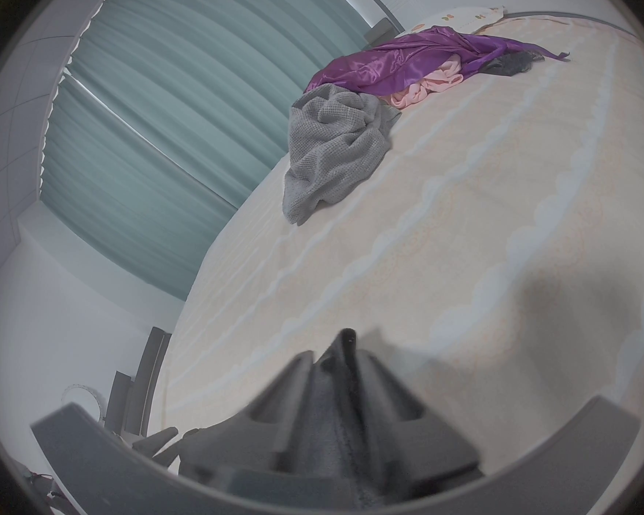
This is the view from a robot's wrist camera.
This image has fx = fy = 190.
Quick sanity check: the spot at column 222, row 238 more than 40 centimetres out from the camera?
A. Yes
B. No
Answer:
A
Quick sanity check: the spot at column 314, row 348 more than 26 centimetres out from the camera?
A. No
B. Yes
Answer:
A
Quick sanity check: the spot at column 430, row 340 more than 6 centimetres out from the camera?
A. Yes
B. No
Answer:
A
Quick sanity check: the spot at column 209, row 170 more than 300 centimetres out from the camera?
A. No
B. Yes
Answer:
A
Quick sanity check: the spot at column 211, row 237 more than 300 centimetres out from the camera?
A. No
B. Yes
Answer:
A
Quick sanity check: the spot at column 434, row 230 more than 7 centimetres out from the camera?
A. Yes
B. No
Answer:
A
